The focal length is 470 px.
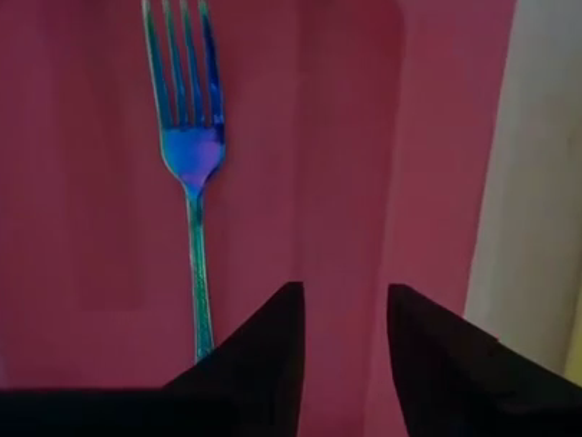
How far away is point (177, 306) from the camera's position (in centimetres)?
20.7

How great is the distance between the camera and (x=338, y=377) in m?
0.219

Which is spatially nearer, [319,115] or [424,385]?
[424,385]

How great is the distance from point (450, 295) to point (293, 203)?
0.283 feet

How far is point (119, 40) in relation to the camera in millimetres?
180

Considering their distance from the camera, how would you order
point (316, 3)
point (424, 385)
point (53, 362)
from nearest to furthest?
point (424, 385) < point (316, 3) < point (53, 362)

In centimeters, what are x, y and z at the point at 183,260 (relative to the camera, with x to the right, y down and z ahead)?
(-4.6, 1.8, 20.3)

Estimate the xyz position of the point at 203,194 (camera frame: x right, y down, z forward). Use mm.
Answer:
(-36, -10, 196)

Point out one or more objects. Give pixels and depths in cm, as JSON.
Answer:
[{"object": "blue-teal fork", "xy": [194, 153], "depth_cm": 18.8}]

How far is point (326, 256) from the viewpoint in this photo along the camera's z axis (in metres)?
0.205

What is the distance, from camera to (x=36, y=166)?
0.190m

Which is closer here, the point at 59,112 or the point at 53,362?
the point at 59,112

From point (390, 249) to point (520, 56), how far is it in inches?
3.85

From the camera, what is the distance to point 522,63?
0.191 metres

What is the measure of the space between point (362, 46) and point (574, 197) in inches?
4.68

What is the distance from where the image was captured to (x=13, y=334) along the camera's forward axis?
206 mm

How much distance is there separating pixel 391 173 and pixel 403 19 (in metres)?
0.061

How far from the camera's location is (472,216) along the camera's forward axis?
205mm
